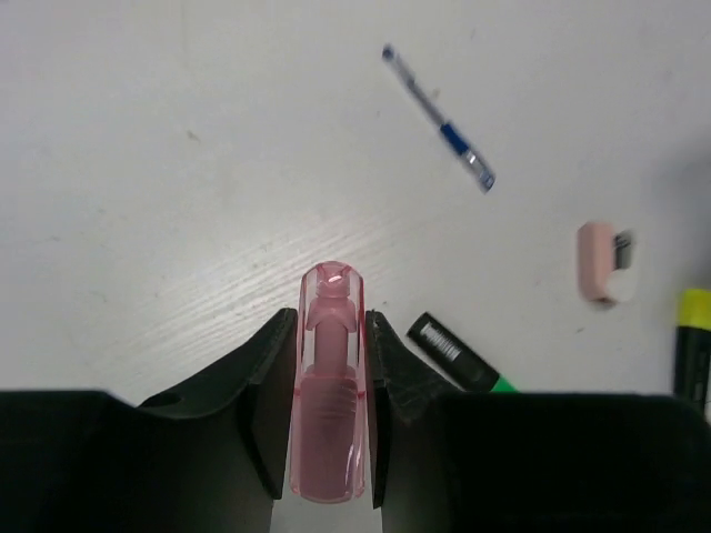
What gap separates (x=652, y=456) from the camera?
0.102 feet

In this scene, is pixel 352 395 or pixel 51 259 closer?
pixel 352 395

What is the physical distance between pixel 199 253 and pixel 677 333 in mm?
394

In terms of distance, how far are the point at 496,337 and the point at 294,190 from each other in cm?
19.6

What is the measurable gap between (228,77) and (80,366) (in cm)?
24.8

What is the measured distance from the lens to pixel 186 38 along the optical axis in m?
0.355

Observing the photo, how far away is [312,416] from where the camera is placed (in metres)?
0.131

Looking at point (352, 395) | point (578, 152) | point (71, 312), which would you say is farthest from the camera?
point (578, 152)

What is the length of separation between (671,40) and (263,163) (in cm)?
40.7

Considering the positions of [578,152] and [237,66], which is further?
[578,152]

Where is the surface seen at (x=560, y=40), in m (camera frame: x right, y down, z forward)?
(0.197, -0.213, 0.399)

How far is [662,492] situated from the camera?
3.0 cm

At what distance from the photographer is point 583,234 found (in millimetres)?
359

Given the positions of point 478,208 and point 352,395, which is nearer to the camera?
point 352,395

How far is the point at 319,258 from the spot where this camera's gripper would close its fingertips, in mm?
189

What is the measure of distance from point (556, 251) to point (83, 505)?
38.2cm

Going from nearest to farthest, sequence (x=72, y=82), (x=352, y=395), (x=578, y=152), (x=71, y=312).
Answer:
1. (x=352, y=395)
2. (x=71, y=312)
3. (x=72, y=82)
4. (x=578, y=152)

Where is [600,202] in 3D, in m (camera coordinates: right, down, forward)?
(0.220, -0.059, 0.375)

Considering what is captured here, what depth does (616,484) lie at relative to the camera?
0.098ft

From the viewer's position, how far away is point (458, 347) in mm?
324

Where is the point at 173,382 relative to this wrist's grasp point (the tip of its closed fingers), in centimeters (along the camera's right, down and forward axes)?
(-11.8, 6.3, 15.9)

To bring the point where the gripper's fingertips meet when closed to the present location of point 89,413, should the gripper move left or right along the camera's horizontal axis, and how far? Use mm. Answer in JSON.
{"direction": "left", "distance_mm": 16}

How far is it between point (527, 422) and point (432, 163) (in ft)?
1.145

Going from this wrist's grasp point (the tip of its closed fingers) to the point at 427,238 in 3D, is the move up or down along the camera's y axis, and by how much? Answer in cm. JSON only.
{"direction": "up", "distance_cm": 4.3}

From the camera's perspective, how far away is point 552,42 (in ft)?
1.304

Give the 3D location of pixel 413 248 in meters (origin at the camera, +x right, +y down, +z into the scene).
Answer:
(0.053, -0.018, 0.347)

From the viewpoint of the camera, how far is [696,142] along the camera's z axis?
398 mm
